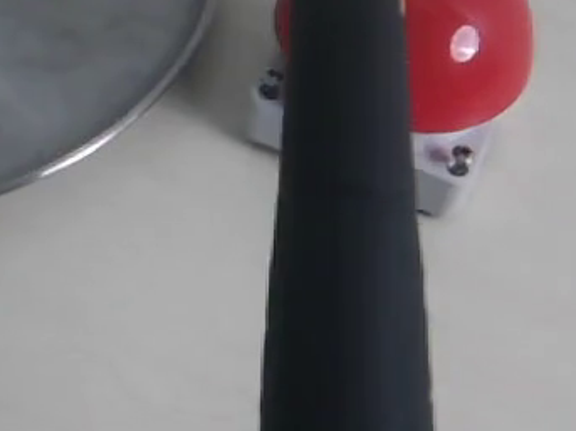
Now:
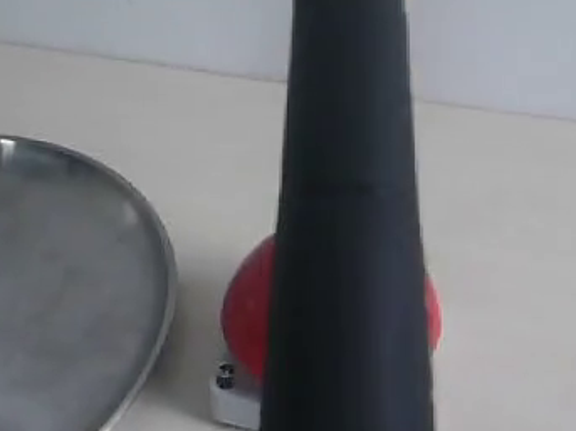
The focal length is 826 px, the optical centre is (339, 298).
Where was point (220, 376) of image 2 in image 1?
[265, 84]
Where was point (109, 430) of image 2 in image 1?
[126, 125]
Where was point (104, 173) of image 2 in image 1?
out of view
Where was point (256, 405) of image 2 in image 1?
hidden
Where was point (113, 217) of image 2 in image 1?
out of view
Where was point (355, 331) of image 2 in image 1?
moved
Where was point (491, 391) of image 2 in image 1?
[567, 158]
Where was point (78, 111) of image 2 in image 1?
out of view
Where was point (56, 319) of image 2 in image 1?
[74, 0]
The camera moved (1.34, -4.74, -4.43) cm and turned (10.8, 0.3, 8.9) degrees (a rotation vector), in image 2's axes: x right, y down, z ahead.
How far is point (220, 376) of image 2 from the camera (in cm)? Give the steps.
Same point in image 1: (265, 84)
Lens distortion: small
With the camera's turn undone = (265, 84) rotated by (-10.8, -0.3, -8.9) degrees = (243, 257)
Shift in y = 257 - 376 = -119 px
Pixels from centre = 257 - 298 = -41 px
Depth = (focal length · move down - pixels from centre · move ahead) / shift = (826 · (-4.74) - (-41) · (-4.43)) / (-119) = (-3915.24 - 181.63) / (-119) = -4096.87 / (-119) = 34.4 cm
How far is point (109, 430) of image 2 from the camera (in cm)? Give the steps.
Same point in image 1: (126, 125)
Lens distortion: small
With the camera's turn undone = (126, 125) rotated by (-10.8, -0.3, -8.9) degrees = (113, 317)
Shift in y = 317 - 430 = -113 px
Pixels from centre = 317 - 298 = 19 px
Depth = (focal length · move down - pixels from centre · move ahead) / shift = (826 · (-4.74) - 19 · (-4.43)) / (-113) = (-3915.24 - (-84.17)) / (-113) = -3831.07 / (-113) = 33.9 cm
